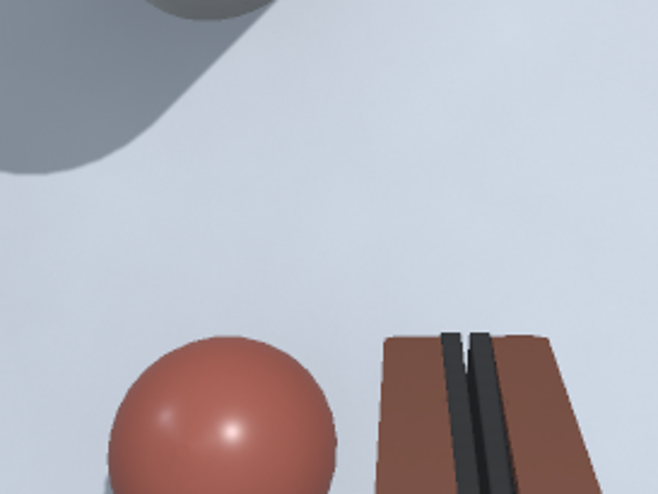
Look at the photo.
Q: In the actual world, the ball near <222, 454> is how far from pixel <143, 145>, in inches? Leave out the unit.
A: 3.5
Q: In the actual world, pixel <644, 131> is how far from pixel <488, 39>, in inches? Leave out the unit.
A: 1.6
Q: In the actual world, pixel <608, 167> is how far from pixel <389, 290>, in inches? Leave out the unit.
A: 2.1
